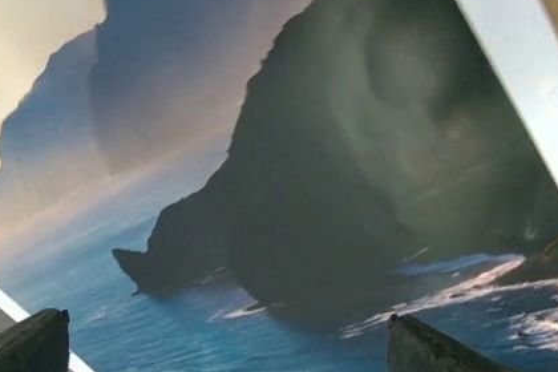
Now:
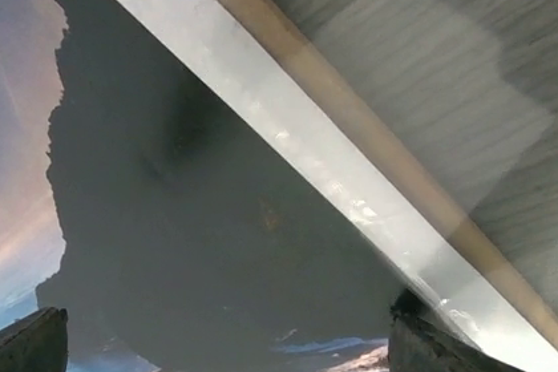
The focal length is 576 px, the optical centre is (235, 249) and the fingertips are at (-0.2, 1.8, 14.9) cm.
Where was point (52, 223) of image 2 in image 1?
[225, 135]
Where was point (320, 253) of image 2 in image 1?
[488, 164]
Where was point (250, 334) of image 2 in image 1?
[376, 255]
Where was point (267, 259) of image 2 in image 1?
[432, 173]
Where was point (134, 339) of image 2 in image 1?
[244, 268]
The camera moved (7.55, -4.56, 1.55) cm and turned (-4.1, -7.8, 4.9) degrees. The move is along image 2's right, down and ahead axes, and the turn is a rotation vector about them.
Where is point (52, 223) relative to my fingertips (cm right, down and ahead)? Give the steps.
Match in image 1: (225, 135)
Lens distortion: small
Corrected for the turn = (225, 135) rotated by (4.1, 7.8, -4.9) degrees = (292, 89)
Shift in x = 292 - 52 = 240 px
Pixels from centre = 292 - 235 = 57 px
Depth = (focal length · move right - pixels from centre · move ahead) / shift = (576 · 7.55 - 57 · 1.55) / 240 = (4348.8 - 88.35) / 240 = 4260.45 / 240 = 17.8 cm
Right of the camera = (x - centre x) · depth / focal length = (52 - 235) · 17.8 / 576 = -5.7 cm
Down from the camera = (y - centre y) · depth / focal length = (223 - 249) · 17.8 / 576 = -0.8 cm
From the fingertips = (right, down, depth) - fingertips = (-5.7, -0.8, 17.8) - (-0.2, 1.8, 14.9) = (-5.5, -2.6, 2.9) cm
Between the fingers? no
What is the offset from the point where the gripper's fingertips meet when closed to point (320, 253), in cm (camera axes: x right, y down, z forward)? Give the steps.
Match in image 1: (488, 164)
Lens distortion: small
Corrected for the turn = (488, 164) rotated by (4.1, 7.8, -4.9) degrees = (582, 87)
Shift in x = 582 - 320 = 262 px
Pixels from centre = 582 - 235 = 347 px
Depth = (focal length · move right - pixels from centre · move ahead) / shift = (576 · 7.55 - 347 · 1.55) / 262 = (4348.8 - 537.85) / 262 = 3810.95 / 262 = 14.5 cm
Right of the camera = (x - centre x) · depth / focal length = (320 - 235) · 14.5 / 576 = 2.1 cm
Down from the camera = (y - centre y) · depth / focal length = (253 - 249) · 14.5 / 576 = 0.1 cm
From the fingertips = (right, down, depth) - fingertips = (2.1, 0.1, 14.5) - (-0.2, 1.8, 14.9) = (2.3, -1.7, -0.4) cm
Between the fingers? maybe
